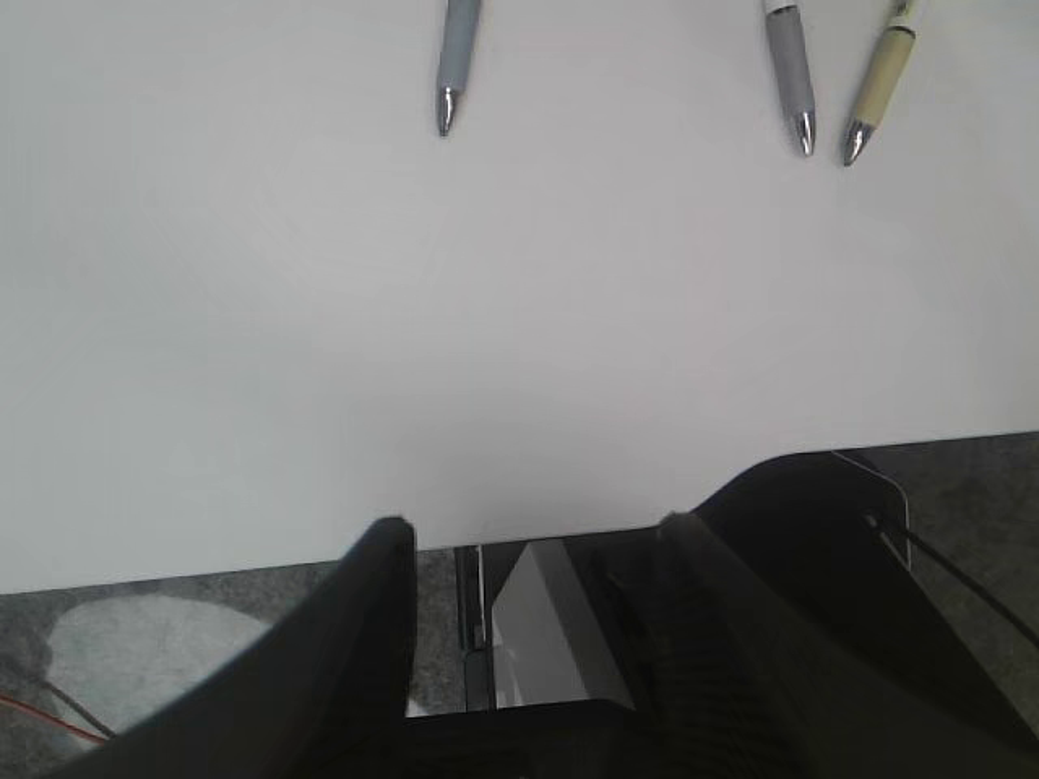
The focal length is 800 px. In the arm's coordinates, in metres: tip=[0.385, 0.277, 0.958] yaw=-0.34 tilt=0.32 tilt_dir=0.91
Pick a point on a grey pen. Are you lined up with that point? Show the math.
Grey pen: pixel (456, 41)
Spot straight below the gripper: (476, 415)
Gap right in the image ~ -0.009 m
Gap up in the image ~ 0.138 m
Image right, in the arm's axes = (cos(yaw), sin(yaw)) = (cos(-0.34), sin(-0.34)) = (0.943, -0.333)
Image up, in the arm's axes = (-sin(yaw), cos(yaw)) = (0.333, 0.943)
Move = gap right * image right + gap up * image up = -0.009 * (0.943, -0.333) + 0.138 * (0.333, 0.943) = (0.037, 0.133) m
Target = tip + move = (0.385, 0.277) + (0.037, 0.133) = (0.422, 0.410) m
Length of the move = sqrt(0.037**2 + 0.133**2) = 0.138 m
Lined up (within 0.02 m)? 0.138 >= 0.02, so no
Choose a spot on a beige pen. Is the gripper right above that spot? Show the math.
Beige pen: pixel (893, 52)
Spot straight below the gripper: (476, 415)
Gap right in the image ~ 0.159 m
Gap up in the image ~ 0.141 m
Image right, in the arm's axes = (cos(yaw), sin(yaw)) = (cos(-0.34), sin(-0.34)) = (0.943, -0.333)
Image up, in the arm's axes = (-sin(yaw), cos(yaw)) = (0.333, 0.943)
Move = gap right * image right + gap up * image up = 0.159 * (0.943, -0.333) + 0.141 * (0.333, 0.943) = (0.197, 0.080) m
Target = tip + move = (0.385, 0.277) + (0.197, 0.080) = (0.582, 0.357) m
Length of the move = sqrt(0.197**2 + 0.080**2) = 0.213 m
Lined up (within 0.02 m)? 0.213 >= 0.02, so no
